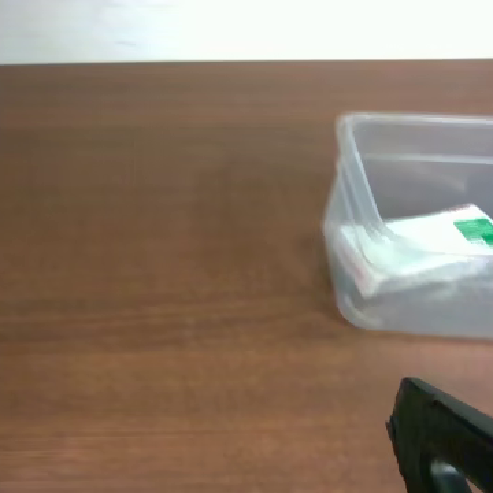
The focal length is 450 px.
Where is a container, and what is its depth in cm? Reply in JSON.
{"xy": [427, 165], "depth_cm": 35.0}
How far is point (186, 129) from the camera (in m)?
0.484
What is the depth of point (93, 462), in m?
0.255
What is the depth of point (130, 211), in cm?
39.5
